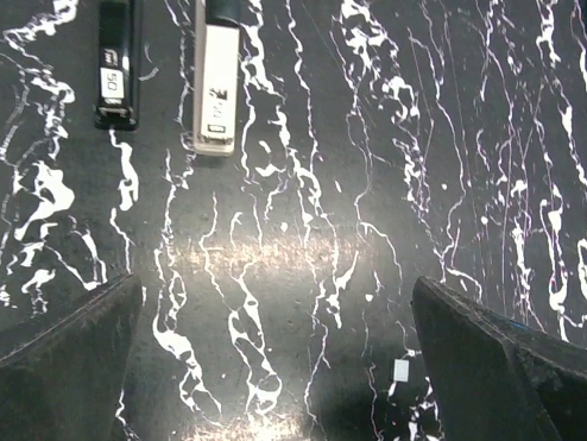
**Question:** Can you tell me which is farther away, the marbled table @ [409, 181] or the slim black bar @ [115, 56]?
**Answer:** the marbled table

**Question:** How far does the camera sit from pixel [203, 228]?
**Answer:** 35.7 cm

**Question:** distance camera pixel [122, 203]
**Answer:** 34.5 cm

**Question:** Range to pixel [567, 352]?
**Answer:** 8.9 cm

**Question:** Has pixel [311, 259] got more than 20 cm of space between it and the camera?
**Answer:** yes

